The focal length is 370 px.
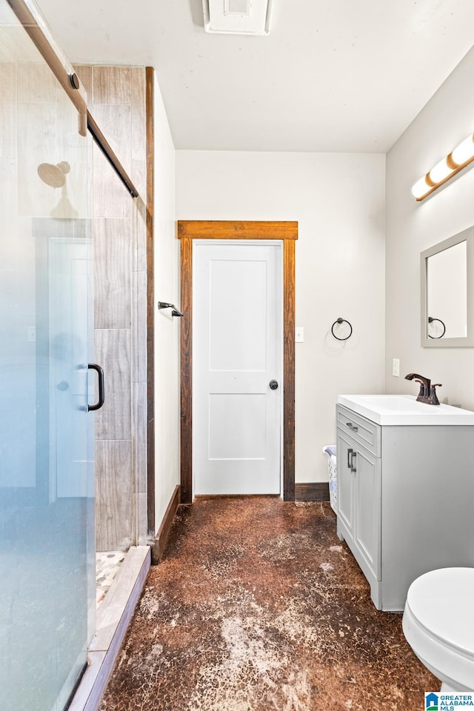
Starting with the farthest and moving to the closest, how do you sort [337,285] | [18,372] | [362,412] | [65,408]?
[337,285], [362,412], [65,408], [18,372]

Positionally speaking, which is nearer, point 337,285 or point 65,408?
point 65,408

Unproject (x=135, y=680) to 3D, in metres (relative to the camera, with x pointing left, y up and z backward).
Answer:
(0.36, -1.14, -1.31)

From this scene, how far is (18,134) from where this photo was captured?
0.83 meters

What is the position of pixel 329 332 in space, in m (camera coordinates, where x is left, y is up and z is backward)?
(-0.70, 0.18, -2.83)

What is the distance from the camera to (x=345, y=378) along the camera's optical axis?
2846 millimetres

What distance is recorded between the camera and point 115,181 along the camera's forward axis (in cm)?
193

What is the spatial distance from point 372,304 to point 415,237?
604mm

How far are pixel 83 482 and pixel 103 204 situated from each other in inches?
55.3

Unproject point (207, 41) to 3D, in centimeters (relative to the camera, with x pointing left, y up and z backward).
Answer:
(14, 149, -178)

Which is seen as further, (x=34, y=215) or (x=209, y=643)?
(x=209, y=643)

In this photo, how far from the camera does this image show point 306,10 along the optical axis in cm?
160

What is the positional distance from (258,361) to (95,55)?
2.07 meters

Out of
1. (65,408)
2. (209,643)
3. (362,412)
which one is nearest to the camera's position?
(65,408)

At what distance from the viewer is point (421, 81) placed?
2.03m

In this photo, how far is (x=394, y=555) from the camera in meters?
1.63

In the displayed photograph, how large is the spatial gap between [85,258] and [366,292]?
221 cm

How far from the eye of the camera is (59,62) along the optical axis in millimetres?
1000

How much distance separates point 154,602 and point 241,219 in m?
2.44

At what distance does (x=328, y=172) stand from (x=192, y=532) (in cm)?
270

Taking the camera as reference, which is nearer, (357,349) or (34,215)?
(34,215)

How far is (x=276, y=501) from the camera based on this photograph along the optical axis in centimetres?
284

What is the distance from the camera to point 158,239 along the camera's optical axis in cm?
214
